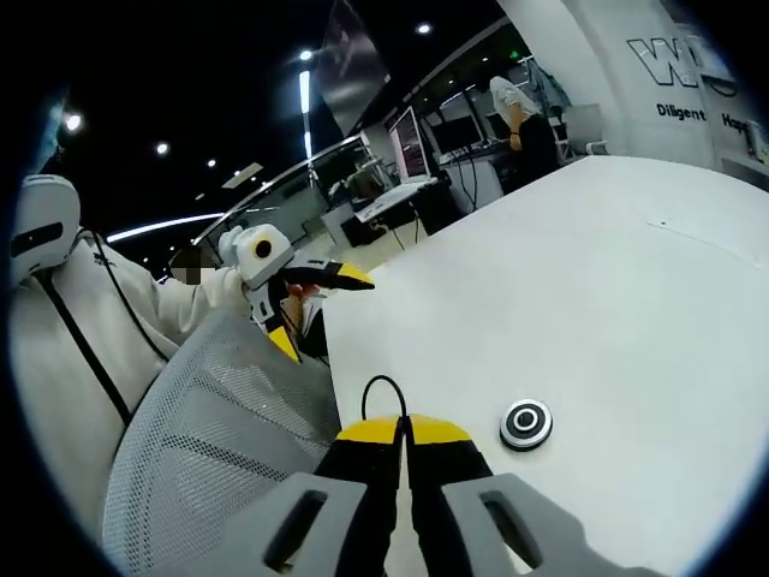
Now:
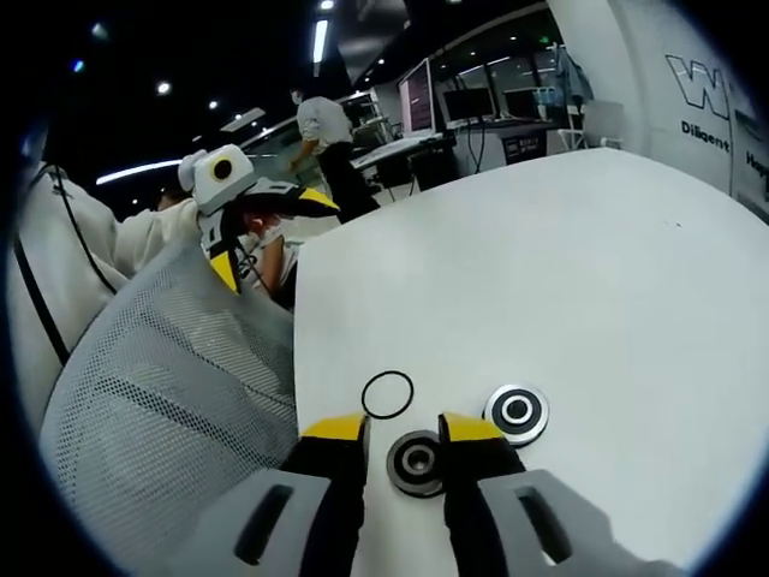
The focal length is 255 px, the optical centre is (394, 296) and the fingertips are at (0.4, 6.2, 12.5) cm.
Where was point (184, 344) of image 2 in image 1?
[240, 401]
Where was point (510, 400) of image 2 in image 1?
[519, 413]
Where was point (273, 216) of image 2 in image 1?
[313, 286]
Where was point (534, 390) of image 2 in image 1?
[539, 402]
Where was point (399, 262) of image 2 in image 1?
[419, 309]
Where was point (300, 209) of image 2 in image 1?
[340, 283]
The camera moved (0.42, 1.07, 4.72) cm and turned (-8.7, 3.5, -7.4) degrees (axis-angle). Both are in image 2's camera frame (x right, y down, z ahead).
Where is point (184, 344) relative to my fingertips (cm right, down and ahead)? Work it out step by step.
Match in image 1: (240, 401)
Lens distortion: too large to triangulate
Estimated depth ≈ 17.2 cm
Right of the camera ≈ -19.3 cm
Down from the camera ≈ 4.4 cm
Offset = (right, down, depth) - fingertips = (-19.3, 4.4, 17.2) - (0.4, 6.2, 12.5) = (-19.7, -1.8, 4.7) cm
Would closing now pinch that exact spot? no
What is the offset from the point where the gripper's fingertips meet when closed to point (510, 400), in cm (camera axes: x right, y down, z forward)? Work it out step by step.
Match in image 1: (519, 413)
Lens distortion: too large to triangulate
Estimated depth ≈ 13.7 cm
Right of the camera ≈ 7.1 cm
Down from the camera ≈ 6.5 cm
Offset = (right, down, depth) - fingertips = (7.1, 6.5, 13.7) - (0.4, 6.2, 12.5) = (6.7, 0.3, 1.2) cm
Would closing now pinch that exact spot? no
